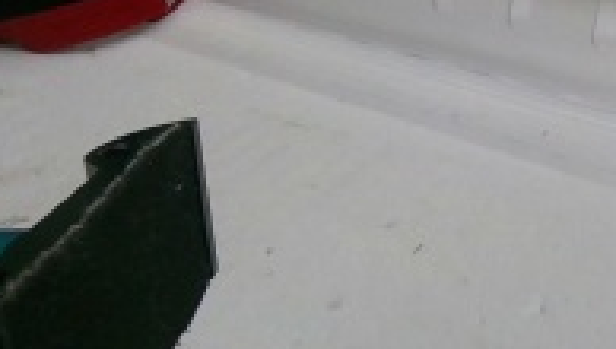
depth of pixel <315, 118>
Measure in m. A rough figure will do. Its depth is about 0.29 m.
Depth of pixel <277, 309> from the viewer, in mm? Roughly 194 mm.
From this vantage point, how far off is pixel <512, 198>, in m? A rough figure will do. 0.23 m or so.
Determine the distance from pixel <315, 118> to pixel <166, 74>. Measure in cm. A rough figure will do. About 9 cm.
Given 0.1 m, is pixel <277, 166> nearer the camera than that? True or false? false
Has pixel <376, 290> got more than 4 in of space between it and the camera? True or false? true
